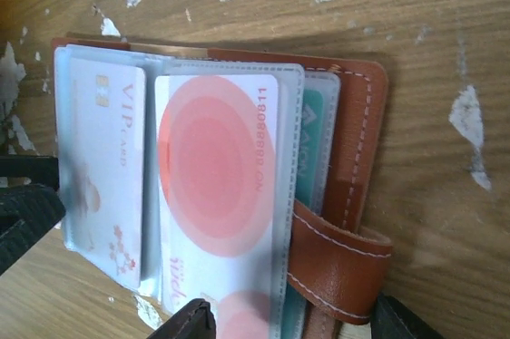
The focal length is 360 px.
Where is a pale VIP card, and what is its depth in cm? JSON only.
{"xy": [100, 126], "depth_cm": 14.0}
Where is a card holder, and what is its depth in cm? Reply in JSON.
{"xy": [339, 259], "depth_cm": 8.6}
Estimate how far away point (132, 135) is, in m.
0.129
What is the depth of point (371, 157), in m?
0.090
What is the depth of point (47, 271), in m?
0.218
